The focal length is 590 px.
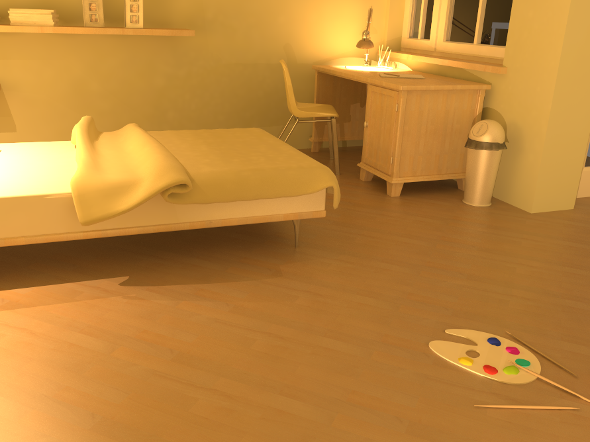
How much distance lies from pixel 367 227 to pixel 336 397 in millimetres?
1581

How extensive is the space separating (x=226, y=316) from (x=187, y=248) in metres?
0.72

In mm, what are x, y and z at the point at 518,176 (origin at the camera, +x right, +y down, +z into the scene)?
(1408, -282, 3738)

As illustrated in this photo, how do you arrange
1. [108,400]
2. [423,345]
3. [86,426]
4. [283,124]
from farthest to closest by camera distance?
[283,124] > [423,345] > [108,400] > [86,426]

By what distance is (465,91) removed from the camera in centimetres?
384

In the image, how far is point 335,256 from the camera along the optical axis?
2.88 metres

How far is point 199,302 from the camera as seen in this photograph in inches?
93.2

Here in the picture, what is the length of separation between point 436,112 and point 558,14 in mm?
876

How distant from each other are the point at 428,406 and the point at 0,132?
146 inches

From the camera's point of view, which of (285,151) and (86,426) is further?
(285,151)

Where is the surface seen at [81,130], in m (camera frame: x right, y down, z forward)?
(-1.11, -0.47, 3.02)

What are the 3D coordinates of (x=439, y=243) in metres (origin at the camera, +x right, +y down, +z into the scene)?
(0.76, 0.12, 3.10)

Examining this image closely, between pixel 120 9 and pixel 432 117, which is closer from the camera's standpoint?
pixel 432 117

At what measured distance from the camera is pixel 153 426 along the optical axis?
1.65m

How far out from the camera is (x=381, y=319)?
230 cm

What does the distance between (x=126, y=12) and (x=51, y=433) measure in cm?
329

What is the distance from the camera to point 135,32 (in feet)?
13.3

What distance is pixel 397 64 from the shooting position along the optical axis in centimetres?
472

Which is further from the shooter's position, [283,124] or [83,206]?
[283,124]

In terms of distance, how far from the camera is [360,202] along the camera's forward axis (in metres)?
3.74

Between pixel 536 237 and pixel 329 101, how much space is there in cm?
224

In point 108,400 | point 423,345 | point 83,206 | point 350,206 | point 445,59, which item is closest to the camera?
point 108,400

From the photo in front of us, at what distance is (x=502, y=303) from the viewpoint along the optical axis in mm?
2475
